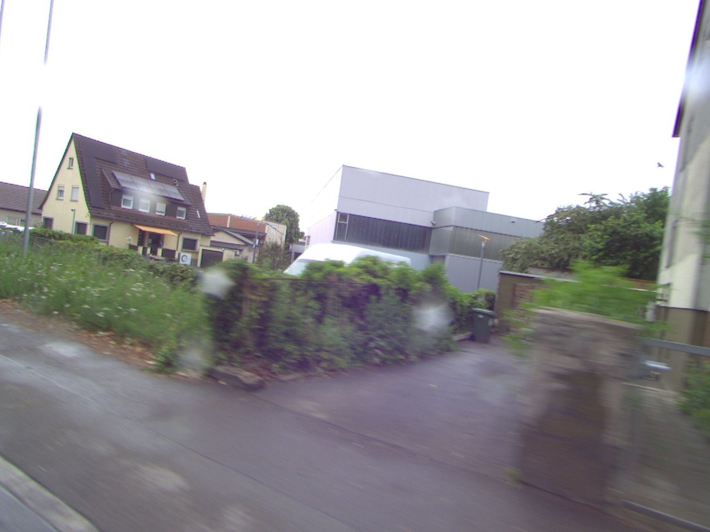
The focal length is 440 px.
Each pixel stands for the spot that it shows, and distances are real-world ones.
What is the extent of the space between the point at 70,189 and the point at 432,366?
42.8 meters

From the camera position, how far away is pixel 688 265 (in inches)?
385

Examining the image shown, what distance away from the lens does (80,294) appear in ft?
27.3

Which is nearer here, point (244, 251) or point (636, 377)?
point (636, 377)

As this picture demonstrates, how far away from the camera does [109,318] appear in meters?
6.63

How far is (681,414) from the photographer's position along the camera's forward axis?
6.90m

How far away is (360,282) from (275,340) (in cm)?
295

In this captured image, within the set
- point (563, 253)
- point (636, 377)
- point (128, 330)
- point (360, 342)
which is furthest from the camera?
point (563, 253)

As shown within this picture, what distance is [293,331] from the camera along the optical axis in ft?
20.1

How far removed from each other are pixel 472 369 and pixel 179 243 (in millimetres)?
42872

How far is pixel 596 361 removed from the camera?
3.20m

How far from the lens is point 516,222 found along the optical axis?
4483 cm

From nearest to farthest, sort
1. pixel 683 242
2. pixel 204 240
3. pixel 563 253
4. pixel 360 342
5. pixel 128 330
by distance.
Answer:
pixel 128 330 < pixel 360 342 < pixel 683 242 < pixel 563 253 < pixel 204 240

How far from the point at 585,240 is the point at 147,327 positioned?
74.7 ft

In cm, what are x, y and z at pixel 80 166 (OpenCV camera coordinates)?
(-2472, -863, 3953)

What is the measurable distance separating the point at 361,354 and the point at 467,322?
29.2 feet

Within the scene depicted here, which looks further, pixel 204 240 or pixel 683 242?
pixel 204 240

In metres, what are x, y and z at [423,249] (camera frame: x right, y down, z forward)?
(7.60, -1.74, 48.74)

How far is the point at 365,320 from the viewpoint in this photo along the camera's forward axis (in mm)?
7726

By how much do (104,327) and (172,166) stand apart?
46.8 meters

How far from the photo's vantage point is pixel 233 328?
544 cm

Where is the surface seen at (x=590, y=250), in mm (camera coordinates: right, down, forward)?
(11549, -725, 21591)

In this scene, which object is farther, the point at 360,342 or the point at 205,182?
the point at 205,182
